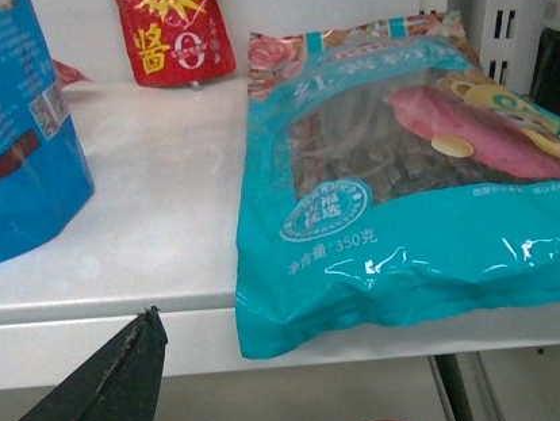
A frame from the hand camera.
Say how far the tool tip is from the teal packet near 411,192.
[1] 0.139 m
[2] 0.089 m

[1] 0.139 m

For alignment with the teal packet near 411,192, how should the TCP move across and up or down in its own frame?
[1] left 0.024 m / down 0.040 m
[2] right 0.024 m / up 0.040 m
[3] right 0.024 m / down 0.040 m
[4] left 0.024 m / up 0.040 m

[3] right 0.024 m / down 0.040 m

